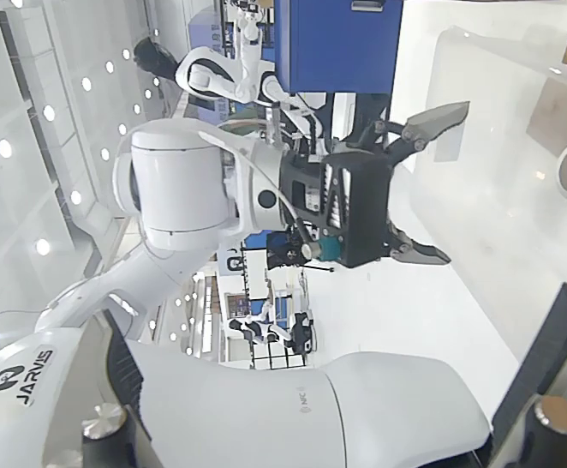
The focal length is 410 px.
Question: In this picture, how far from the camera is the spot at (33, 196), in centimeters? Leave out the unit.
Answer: 557.8

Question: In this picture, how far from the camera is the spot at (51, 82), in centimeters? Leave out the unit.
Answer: 600.1

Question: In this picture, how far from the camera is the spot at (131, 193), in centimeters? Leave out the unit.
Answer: 36.9

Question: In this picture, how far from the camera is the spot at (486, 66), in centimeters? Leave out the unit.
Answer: 42.3

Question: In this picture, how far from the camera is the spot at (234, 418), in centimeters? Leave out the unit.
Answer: 44.1

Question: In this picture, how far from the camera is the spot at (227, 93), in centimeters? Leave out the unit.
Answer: 200.7

